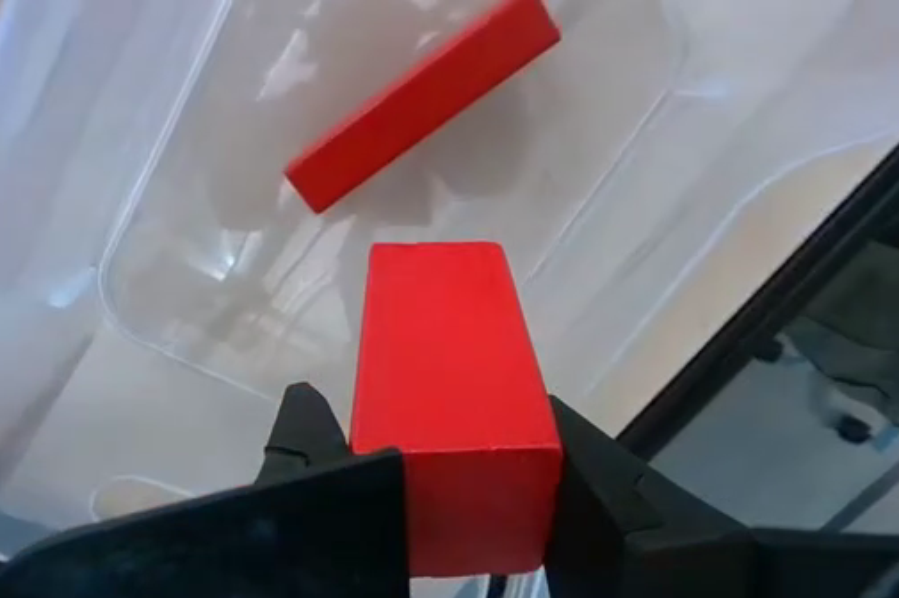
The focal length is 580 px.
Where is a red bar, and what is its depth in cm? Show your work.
Location: (513, 32)
Opposite edges: (405, 76), (440, 125)
Size in pixels = sqrt((440 - 405)^2 + (125 - 76)^2) = 60 px
True size: about 1.5 cm
Depth = focal length * true size / size in pixels = 580 * 1.5 / 60 = 14.5 cm
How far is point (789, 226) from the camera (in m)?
0.209
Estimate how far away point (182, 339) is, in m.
0.193
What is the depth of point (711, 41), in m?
0.177
